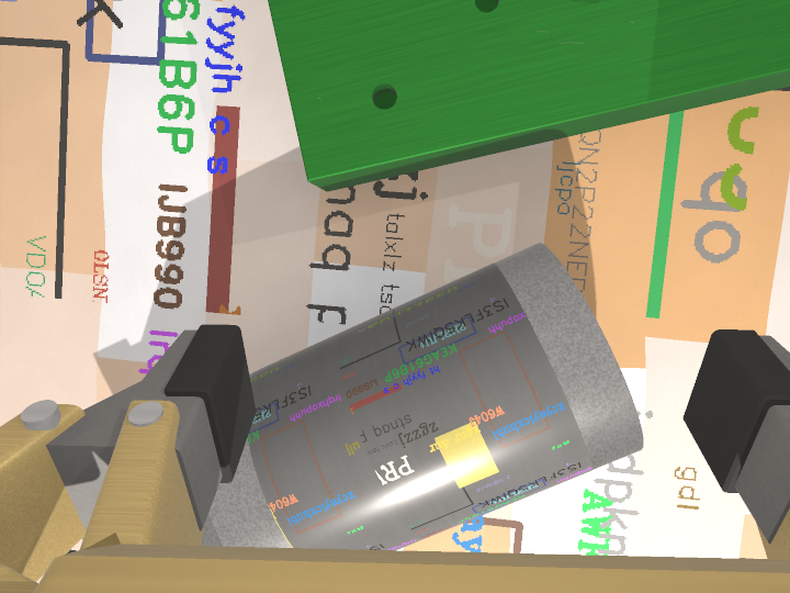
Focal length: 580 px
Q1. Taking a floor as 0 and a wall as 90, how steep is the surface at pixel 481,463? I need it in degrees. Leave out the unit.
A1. 19

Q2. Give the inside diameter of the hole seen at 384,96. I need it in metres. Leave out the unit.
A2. 0.008

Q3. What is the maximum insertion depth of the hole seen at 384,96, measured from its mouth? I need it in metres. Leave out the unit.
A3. 0.009

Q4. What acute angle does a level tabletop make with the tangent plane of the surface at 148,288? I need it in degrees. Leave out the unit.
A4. 0

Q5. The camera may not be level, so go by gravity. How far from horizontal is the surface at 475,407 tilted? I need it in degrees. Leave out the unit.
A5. 9

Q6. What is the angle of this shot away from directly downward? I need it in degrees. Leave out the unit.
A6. 6

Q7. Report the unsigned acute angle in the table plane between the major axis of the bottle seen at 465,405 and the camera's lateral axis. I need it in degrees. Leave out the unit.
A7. 25

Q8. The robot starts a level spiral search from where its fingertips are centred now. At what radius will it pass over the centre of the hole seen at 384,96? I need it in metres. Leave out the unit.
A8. 0.073

